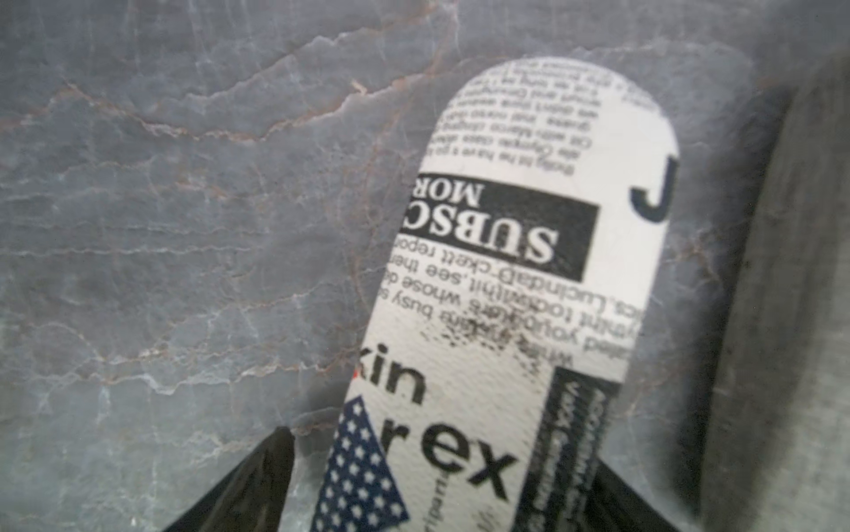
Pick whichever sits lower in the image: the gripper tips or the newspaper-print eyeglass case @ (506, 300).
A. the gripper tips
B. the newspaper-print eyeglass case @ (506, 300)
A.
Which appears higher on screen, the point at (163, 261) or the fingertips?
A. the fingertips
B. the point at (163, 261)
B.
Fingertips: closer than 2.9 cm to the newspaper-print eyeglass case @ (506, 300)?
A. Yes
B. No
B.
